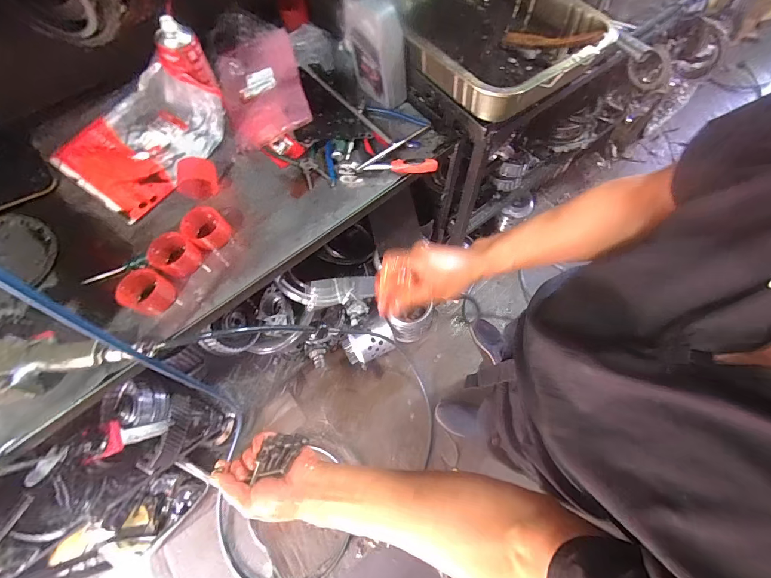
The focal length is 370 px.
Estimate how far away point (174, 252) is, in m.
0.623
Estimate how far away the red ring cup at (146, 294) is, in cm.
61.1
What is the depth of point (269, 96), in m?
0.783
